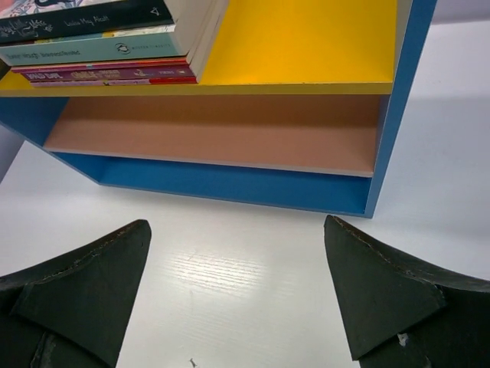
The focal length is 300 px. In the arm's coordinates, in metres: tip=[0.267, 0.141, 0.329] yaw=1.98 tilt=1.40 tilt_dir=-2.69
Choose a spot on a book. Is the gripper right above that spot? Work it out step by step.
Book: at (172, 40)
Spot straight below the gripper: (306, 309)
Error right in the picture ≈ -0.042 m
Error up in the picture ≈ 0.139 m
Picture right, in the arm's axes = (cos(yaw), sin(yaw)) = (cos(1.98), sin(1.98)) = (-0.398, 0.917)
Picture up, in the arm's axes = (-sin(yaw), cos(yaw)) = (-0.917, -0.398)
Move = error right * picture right + error up * picture up = -0.042 * (-0.398, 0.917) + 0.139 * (-0.917, -0.398) = (-0.111, -0.094) m
Target = tip + move = (0.267, 0.141) + (-0.111, -0.094) = (0.156, 0.047) m
Length of the move = sqrt((-0.111)^2 + (-0.094)^2) = 0.145 m
Lined up (within 0.02 m)? 0.145 >= 0.02, so no
